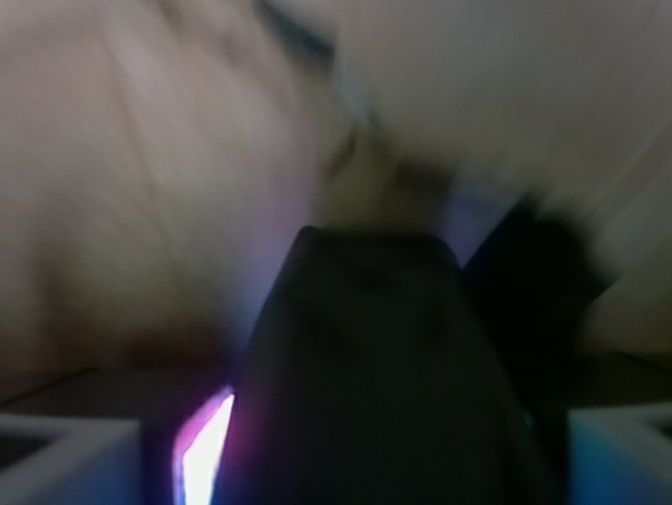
Give me the depth of the spot at pixel x=40, y=328. Use cm. Return JSON.
Answer: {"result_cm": 7.5}
What distance separates the spot at pixel x=312, y=126 from the camera (cm)? Return JSON.
Answer: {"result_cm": 6.0}
How far from the camera would you say the spot at pixel x=401, y=232 is (cm)? Return JSON.
Answer: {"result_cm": 6.7}
Less than 5 centimeters between the lens and the spot at pixel x=175, y=264? Return JSON.
Answer: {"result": false}
Need depth of the spot at pixel x=177, y=360 from the camera. Use cm. Return JSON.
Answer: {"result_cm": 7.7}
What is the depth value of the spot at pixel x=655, y=229 (cm)? Return JSON.
Answer: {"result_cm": 6.8}
